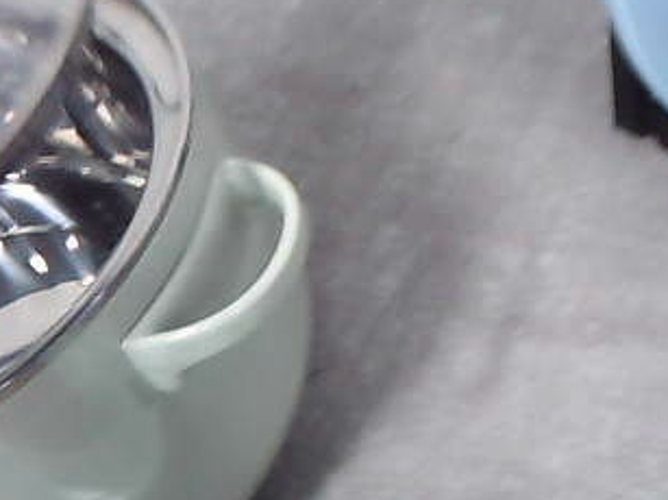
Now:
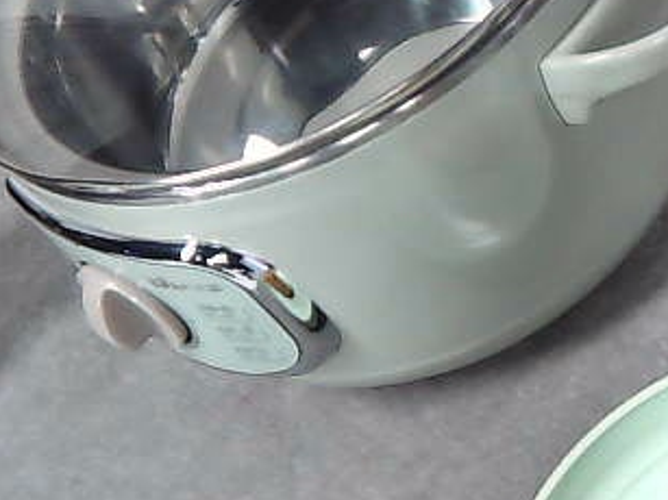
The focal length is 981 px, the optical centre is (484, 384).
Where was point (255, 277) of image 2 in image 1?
out of view
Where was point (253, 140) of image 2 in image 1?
out of view
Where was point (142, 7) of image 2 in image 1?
out of view
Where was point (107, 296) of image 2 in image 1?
out of view
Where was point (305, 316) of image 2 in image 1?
out of view
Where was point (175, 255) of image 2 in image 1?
out of view
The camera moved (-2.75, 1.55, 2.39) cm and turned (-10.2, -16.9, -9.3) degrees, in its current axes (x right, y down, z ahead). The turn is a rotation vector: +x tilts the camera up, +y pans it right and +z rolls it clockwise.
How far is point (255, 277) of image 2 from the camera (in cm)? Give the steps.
In image 1: out of view, so can't triangulate
Depth ≈ 28.3 cm
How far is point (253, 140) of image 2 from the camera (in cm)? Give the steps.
In image 1: out of view, so can't triangulate
Depth ≈ 40.6 cm
